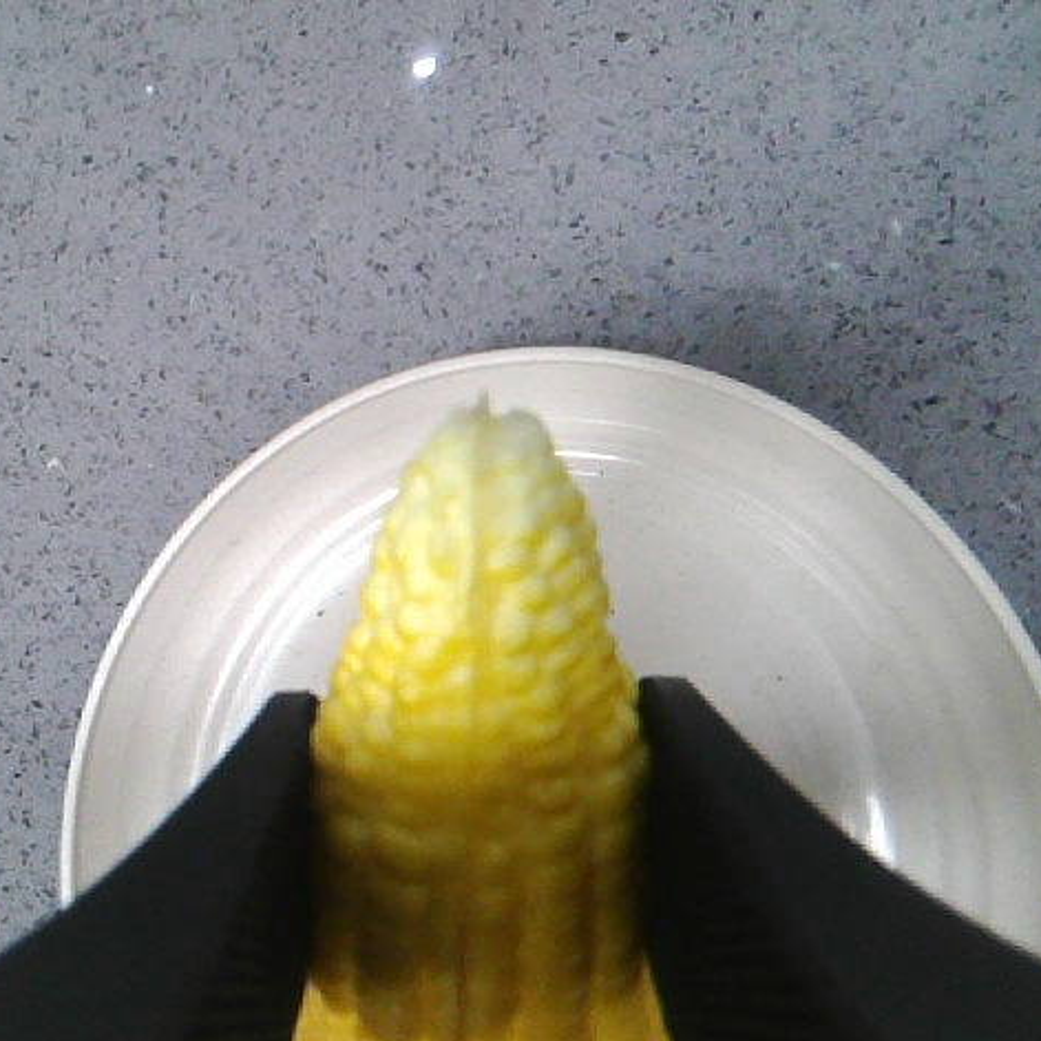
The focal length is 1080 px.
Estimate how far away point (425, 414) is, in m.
0.234
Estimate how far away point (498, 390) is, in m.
0.229
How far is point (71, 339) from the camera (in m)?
0.271
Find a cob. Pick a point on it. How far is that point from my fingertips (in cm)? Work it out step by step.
Where the fingertips would meet: pixel (474, 767), depth ≈ 12.0 cm
Cob: pixel (480, 750), depth ≈ 9.6 cm
Ahead = object depth − fingertip depth = 9.6 − 12.0 = -2.4 cm
Right of the fingertips ≈ 0.0 cm
Down from the fingertips ≈ -0.8 cm
Total distance = √(ahead² + right² + down²) = √((-2.4)² + 0.0² + (-0.8)²) = 2.5 cm
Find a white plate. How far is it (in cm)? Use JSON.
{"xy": [783, 575], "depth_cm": 21.7}
